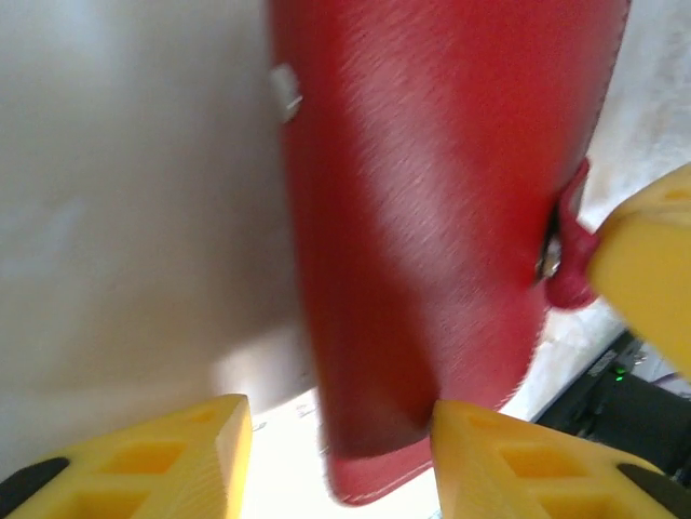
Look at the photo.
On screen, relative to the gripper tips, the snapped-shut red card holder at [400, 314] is higher.
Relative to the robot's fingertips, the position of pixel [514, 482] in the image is lower.
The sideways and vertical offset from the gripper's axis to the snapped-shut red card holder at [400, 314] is 12mm to the right and 23mm up.
